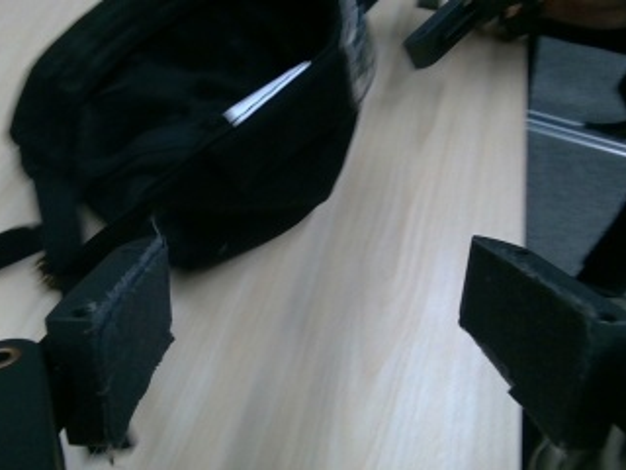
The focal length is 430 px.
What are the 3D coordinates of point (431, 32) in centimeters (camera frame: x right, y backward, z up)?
(6.7, -24.6, 11.5)

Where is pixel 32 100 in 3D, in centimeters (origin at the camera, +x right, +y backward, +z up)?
(-16.4, -23.5, 7.9)

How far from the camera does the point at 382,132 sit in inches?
11.26

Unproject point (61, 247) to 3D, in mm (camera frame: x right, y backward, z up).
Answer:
(-113, -182, -6)

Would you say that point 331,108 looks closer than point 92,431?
No

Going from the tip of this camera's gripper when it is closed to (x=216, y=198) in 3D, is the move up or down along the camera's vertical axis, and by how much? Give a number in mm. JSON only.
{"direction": "up", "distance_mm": 21}

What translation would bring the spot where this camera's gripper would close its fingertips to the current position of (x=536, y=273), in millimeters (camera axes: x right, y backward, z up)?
(41, 32, 0)

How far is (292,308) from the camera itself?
212mm

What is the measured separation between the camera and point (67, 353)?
62mm

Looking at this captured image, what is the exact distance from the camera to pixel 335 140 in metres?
0.19

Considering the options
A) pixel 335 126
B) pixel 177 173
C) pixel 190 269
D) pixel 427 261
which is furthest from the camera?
pixel 427 261

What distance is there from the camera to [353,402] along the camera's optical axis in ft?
0.63

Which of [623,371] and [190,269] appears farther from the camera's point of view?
[190,269]

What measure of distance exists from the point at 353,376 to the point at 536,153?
50.61 inches

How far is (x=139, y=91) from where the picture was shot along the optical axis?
10.46 inches

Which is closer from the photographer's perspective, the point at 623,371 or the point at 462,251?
the point at 623,371

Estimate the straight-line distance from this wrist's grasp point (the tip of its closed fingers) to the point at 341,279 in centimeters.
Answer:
11.2

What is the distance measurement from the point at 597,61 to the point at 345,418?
1.84 metres

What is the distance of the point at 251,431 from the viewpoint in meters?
0.18

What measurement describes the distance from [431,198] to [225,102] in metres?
0.14

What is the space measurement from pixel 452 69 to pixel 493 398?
9.44 inches

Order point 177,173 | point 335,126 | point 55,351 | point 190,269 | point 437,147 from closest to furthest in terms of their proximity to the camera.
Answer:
point 55,351, point 177,173, point 335,126, point 190,269, point 437,147

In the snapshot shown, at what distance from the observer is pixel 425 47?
0.25m

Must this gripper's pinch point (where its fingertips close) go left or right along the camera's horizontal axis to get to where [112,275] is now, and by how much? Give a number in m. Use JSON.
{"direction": "left", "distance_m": 0.037}

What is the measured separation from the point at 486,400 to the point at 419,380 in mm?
31

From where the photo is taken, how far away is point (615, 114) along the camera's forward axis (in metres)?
1.42

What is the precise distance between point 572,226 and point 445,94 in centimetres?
101.6
